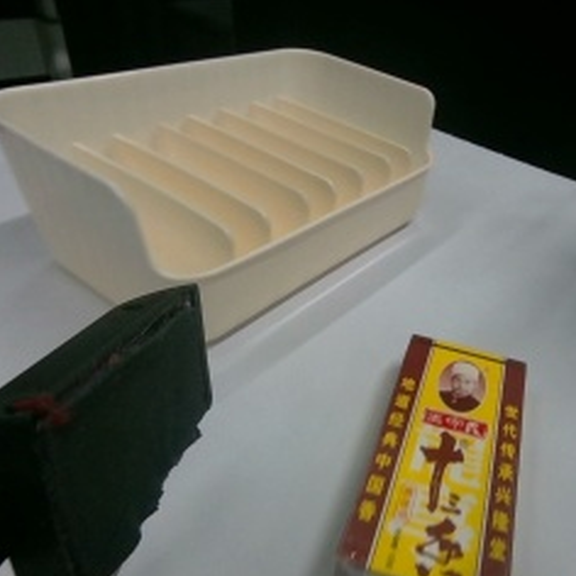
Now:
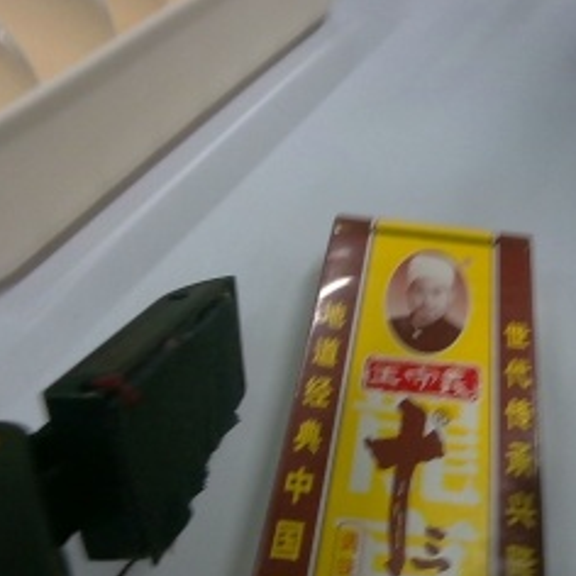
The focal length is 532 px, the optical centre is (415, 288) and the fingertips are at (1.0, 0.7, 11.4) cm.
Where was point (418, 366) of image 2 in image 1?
[453, 416]
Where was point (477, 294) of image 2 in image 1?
[491, 387]
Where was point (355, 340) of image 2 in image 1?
[419, 398]
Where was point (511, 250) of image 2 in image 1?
[513, 368]
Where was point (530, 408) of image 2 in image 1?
[515, 449]
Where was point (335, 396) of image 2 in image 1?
[406, 423]
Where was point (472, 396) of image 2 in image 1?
[482, 437]
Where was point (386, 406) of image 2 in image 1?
[434, 433]
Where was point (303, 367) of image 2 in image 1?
[388, 406]
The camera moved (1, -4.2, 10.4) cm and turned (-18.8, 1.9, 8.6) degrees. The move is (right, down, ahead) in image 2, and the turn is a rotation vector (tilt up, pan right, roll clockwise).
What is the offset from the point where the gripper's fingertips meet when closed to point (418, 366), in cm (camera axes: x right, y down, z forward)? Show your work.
In image 1: (453, 416)
Lens distortion: small
Without the rotation = (453, 416) rotated by (18.8, -1.9, -8.6) degrees = (440, 234)
Parallax in y = 234 − 366 = -132 px
Pixels from centre = 234 − 288 = -54 px
Depth = (focal length × move down − pixels from centre × move ahead) / parallax = (532 × (-4.2) − (-54) × 10.4) / (-132) = (-2234.4 − (-561.6)) / (-132) = -1672.8 / (-132) = 12.7 cm
Right of the camera = (x − centre x) × depth / focal length = (418 − 415) × 12.7 / 532 = 0.1 cm
Down from the camera = (y − centre y) × depth / focal length = (366 − 288) × 12.7 / 532 = 1.9 cm
From the fingertips = (right, down, depth) − fingertips = (0.1, 1.9, 12.7) − (1.0, 0.7, 11.4) = (-0.9, 1.2, 1.3) cm
Would closing now pinch that exact spot? maybe
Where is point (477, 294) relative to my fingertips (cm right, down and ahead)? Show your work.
In image 1: (491, 387)
Lens distortion: small
Without the rotation = (491, 387) rotated by (18.8, -1.9, -8.6) degrees = (473, 200)
Parallax in y = 200 − 294 = -94 px
Pixels from centre = 200 − 288 = -88 px
Depth = (focal length × move down − pixels from centre × move ahead) / parallax = (532 × (-4.2) − (-88) × 10.4) / (-94) = (-2234.4 − (-915.2)) / (-94) = -1319.2 / (-94) = 14.0 cm
Right of the camera = (x − centre x) × depth / focal length = (477 − 415) × 14.0 / 532 = 1.6 cm
Down from the camera = (y − centre y) × depth / focal length = (294 − 288) × 14.0 / 532 = 0.2 cm
From the fingertips = (right, down, depth) − fingertips = (1.6, 0.2, 14.0) − (1.0, 0.7, 11.4) = (0.6, -0.5, 2.6) cm
Would closing now pinch that exact spot? no
